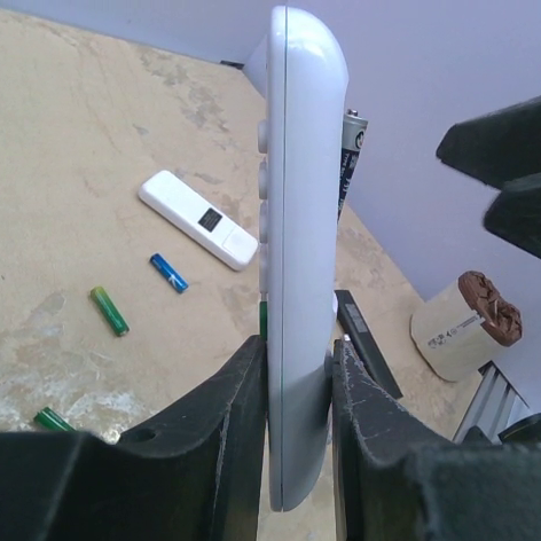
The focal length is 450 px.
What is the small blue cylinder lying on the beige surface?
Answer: A battery
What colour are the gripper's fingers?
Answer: The gripper's fingers are black.
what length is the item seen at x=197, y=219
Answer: 13.3 cm
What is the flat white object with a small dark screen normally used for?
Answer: It is used to control a device from a distance.
